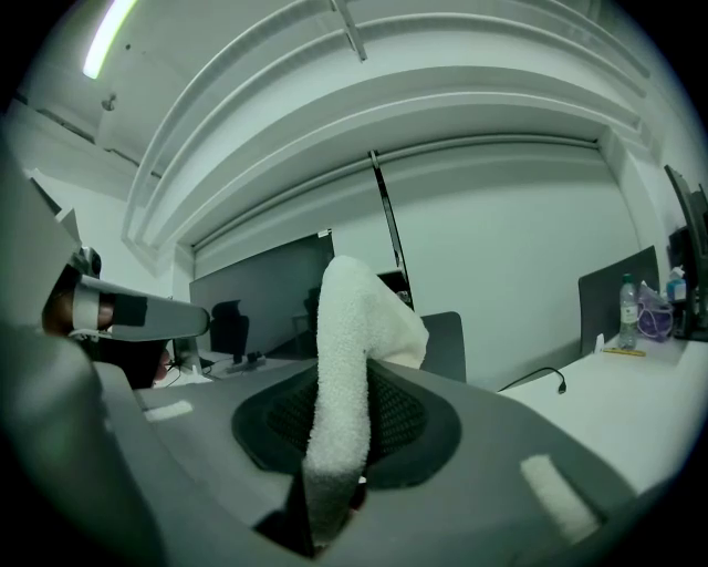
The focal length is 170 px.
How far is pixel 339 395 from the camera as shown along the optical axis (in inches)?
3.13

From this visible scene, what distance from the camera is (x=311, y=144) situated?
503mm

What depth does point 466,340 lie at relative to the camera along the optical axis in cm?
47.9

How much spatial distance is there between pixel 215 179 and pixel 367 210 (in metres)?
0.827

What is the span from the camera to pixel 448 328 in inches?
12.72

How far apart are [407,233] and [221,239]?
1.057m

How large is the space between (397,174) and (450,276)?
436 mm

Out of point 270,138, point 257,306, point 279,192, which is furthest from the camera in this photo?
point 279,192

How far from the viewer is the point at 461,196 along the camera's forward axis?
50.7 centimetres

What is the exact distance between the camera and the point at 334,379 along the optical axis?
84mm

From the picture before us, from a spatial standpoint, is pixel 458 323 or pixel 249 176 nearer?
pixel 458 323

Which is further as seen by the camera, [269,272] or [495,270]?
[495,270]

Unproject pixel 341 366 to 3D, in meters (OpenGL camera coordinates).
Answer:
(-0.008, -0.050, -0.088)

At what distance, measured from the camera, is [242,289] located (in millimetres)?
332

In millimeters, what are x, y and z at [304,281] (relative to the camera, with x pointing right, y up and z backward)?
(-91, -5, -293)

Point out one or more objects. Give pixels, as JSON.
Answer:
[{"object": "white cloth", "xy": [354, 299]}]

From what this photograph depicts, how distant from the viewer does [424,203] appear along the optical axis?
0.550 meters

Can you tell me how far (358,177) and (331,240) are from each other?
0.499 metres
